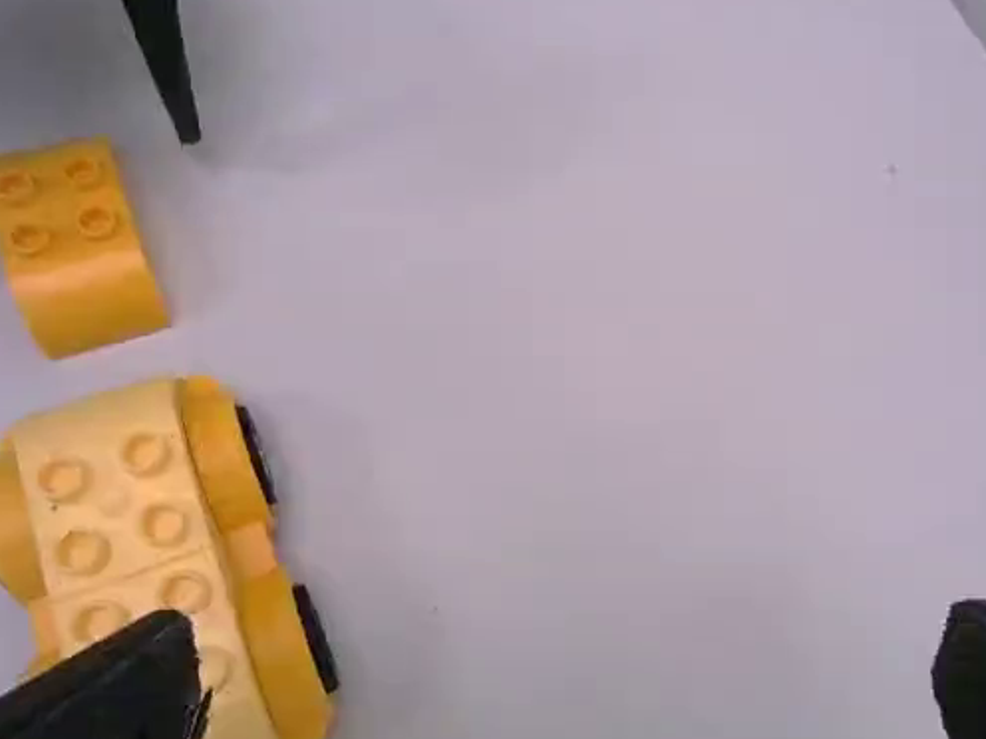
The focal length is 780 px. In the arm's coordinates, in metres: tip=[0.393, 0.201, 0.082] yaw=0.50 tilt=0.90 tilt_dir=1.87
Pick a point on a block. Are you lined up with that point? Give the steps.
Block: at (76, 267)
Going straight down, the gripper lands at: (466, 685)
Offset right in the image ≈ -0.109 m
Offset up in the image ≈ 0.099 m
Image right, in the arm's axes = (cos(yaw), sin(yaw)) = (cos(0.50), sin(0.50)) = (0.878, 0.479)
Image up, in the arm's axes = (-sin(yaw), cos(yaw)) = (-0.479, 0.878)
Move = offset right · image right + offset up · image up = -0.109 · (0.878, 0.479) + 0.099 · (-0.479, 0.878) = (-0.143, 0.035) m
Goal = tip + move = (0.393, 0.201) + (-0.143, 0.035) = (0.250, 0.236) m
Length of the move = √((-0.143)² + 0.035²) = 0.147 m
Lined up (within 0.02 m)? 0.147 ≥ 0.02, so no
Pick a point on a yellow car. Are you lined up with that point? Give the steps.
Yellow car: at (124, 499)
Going straight down, the gripper lands at: (466, 685)
Offset right in the image ≈ -0.079 m
Offset up in the image ≈ 0.035 m
Image right, in the arm's axes = (cos(yaw), sin(yaw)) = (cos(0.50), sin(0.50)) = (0.878, 0.479)
Image up, in the arm's axes = (-sin(yaw), cos(yaw)) = (-0.479, 0.878)
Move = offset right · image right + offset up · image up = -0.079 · (0.878, 0.479) + 0.035 · (-0.479, 0.878) = (-0.086, -0.007) m
Goal = tip + move = (0.393, 0.201) + (-0.086, -0.007) = (0.307, 0.194) m
Length of the move = √((-0.086)² + (-0.007)²) = 0.086 m
Lined up (within 0.02 m)? 0.086 ≥ 0.02, so no
